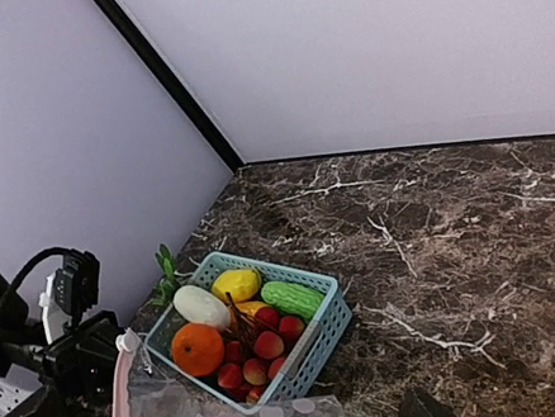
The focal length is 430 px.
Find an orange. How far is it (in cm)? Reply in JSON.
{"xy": [198, 347], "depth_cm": 55.4}
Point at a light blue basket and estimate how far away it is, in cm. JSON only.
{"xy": [306, 363], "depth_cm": 52.1}
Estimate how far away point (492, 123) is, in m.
0.65
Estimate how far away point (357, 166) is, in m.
0.84
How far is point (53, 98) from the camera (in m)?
0.87
